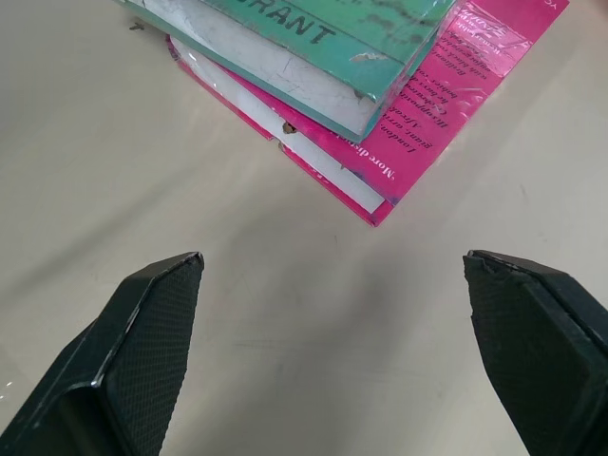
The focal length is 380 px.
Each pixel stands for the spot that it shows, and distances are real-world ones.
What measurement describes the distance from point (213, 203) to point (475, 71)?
5.53 inches

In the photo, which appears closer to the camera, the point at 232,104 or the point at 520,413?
the point at 520,413

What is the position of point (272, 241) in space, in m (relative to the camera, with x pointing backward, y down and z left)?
(-0.168, 0.006, 0.012)

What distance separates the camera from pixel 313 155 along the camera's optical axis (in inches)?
6.84

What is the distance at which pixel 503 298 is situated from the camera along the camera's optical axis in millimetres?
80

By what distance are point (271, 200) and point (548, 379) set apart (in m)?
0.130

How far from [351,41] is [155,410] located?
0.490 feet

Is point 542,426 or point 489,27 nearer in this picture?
point 542,426

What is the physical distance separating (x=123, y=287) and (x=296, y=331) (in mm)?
92

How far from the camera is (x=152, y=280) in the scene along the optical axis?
0.074 meters

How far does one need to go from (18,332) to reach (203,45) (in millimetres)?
137

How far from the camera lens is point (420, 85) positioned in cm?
17.2

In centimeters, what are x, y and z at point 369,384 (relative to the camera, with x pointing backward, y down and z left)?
(-14.6, 6.1, -2.8)

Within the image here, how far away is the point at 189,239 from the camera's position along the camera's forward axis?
6.34 inches

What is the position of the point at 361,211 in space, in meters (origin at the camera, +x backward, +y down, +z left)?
(-0.178, -0.008, -0.030)

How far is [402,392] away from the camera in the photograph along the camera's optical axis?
0.145 meters

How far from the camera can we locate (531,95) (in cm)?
20.6

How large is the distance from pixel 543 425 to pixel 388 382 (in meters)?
0.085

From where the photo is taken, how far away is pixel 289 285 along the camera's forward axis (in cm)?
16.1

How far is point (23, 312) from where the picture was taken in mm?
138
